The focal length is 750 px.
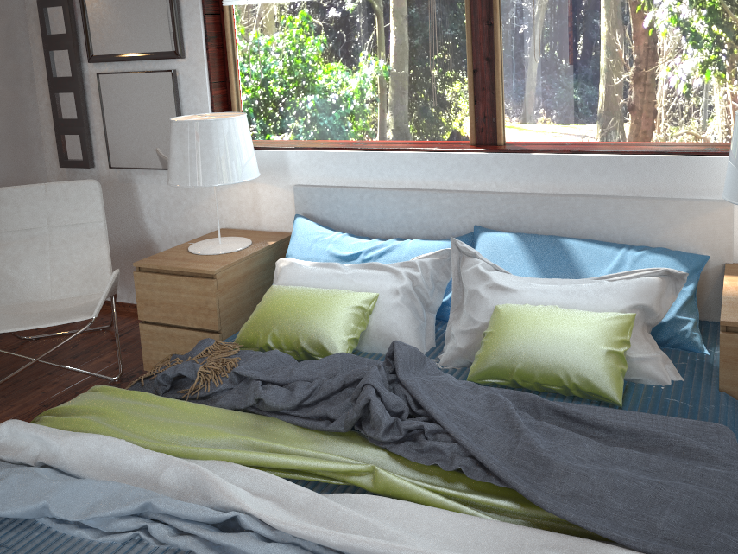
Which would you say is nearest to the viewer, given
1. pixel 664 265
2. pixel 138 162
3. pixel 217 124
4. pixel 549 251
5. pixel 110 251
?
pixel 664 265

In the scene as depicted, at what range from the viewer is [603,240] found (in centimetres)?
292

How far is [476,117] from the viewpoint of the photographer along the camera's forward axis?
10.4ft

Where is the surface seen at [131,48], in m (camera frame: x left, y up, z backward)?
(1.20, 1.14, -3.70)

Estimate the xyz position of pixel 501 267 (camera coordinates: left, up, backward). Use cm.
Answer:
(-51, 4, -288)

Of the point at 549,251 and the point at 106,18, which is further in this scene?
the point at 106,18

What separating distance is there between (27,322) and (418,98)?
191 cm

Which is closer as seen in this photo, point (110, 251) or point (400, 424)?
point (400, 424)

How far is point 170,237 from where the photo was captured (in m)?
3.98

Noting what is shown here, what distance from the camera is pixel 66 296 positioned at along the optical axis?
364 centimetres

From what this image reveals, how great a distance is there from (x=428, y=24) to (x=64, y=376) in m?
2.23

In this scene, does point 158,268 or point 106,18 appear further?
point 106,18

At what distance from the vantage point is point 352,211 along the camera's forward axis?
11.1 feet

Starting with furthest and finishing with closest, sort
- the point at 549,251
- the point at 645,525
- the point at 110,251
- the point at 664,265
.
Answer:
1. the point at 110,251
2. the point at 549,251
3. the point at 664,265
4. the point at 645,525

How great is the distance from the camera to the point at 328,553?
5.57ft

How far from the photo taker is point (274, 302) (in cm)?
279

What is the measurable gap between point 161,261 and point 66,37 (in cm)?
149

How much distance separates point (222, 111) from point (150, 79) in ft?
1.29

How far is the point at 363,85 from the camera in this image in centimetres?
337

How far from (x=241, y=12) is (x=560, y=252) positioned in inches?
76.1

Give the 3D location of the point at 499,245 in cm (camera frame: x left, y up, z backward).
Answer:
(-51, 12, -294)

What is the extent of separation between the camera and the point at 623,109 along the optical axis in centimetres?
290

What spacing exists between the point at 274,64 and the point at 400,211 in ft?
3.23
